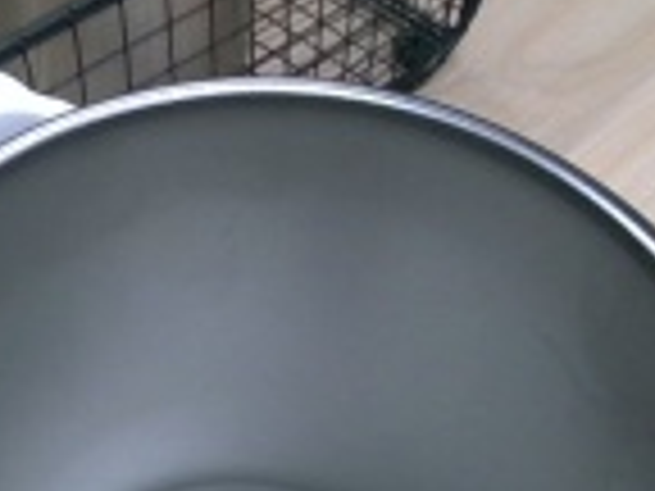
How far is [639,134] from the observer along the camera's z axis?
341 millimetres

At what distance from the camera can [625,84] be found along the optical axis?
0.36 metres

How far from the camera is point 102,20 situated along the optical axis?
0.898 ft

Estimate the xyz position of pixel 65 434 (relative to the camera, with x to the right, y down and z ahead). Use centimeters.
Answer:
(-2.9, 2.1, 10.7)

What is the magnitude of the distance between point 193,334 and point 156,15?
18.7 centimetres

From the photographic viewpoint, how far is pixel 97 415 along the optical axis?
110 millimetres

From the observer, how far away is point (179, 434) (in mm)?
117

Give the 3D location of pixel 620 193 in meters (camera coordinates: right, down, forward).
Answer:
(0.089, -0.016, 0.323)

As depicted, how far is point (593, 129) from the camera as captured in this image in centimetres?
34.1

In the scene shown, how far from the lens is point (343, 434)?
11.8 cm

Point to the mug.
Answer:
(284, 461)

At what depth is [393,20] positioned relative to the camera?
0.36m
